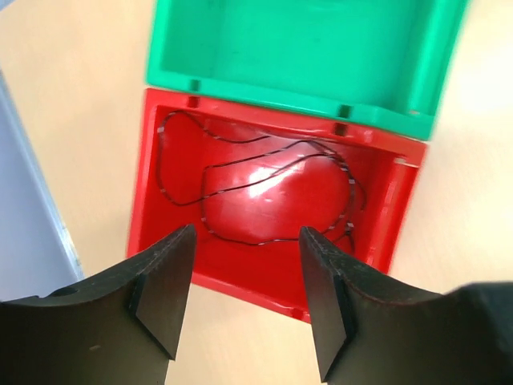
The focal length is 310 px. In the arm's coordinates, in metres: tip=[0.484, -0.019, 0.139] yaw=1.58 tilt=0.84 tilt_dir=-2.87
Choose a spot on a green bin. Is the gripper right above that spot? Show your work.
Green bin: at (321, 48)
Where the gripper would land: (290, 204)
Gap right in the picture: about 0.024 m
Gap up in the picture: about 0.120 m
Picture right, in the arm's axes = (cos(yaw), sin(yaw)) = (cos(1.58), sin(1.58)) = (-0.009, 1.000)
Picture up, in the arm's axes = (-sin(yaw), cos(yaw)) = (-1.000, -0.009)
Move = gap right * picture right + gap up * picture up = 0.024 * (-0.009, 1.000) + 0.120 * (-1.000, -0.009) = (-0.120, 0.023) m
Goal = tip + move = (0.484, -0.019) + (-0.120, 0.023) = (0.364, 0.004) m
Length of the move = sqrt((-0.120)^2 + 0.023^2) = 0.122 m
Lined up (within 0.02 m)? 0.122 >= 0.02, so no
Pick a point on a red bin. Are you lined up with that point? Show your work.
Red bin: at (398, 212)
Where the gripper would land: (290, 204)
Gap right in the picture: about 0.078 m
Gap up in the picture: about 0.001 m
Picture right, in the arm's axes = (cos(yaw), sin(yaw)) = (cos(1.58), sin(1.58)) = (-0.009, 1.000)
Picture up, in the arm's axes = (-sin(yaw), cos(yaw)) = (-1.000, -0.009)
Move = gap right * picture right + gap up * picture up = 0.078 * (-0.009, 1.000) + 0.001 * (-1.000, -0.009) = (-0.002, 0.078) m
Goal = tip + move = (0.484, -0.019) + (-0.002, 0.078) = (0.482, 0.059) m
Length of the move = sqrt((-0.002)^2 + 0.078^2) = 0.078 m
Lined up (within 0.02 m)? 0.078 >= 0.02, so no
